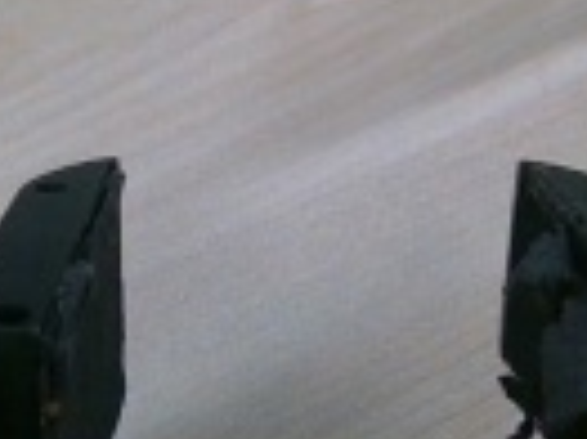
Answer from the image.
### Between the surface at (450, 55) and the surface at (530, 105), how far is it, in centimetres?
Roughly 1.6cm in a straight line.

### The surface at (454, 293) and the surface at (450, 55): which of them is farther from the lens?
The surface at (450, 55), I'd say.

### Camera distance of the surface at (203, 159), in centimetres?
Close to 15.0cm.

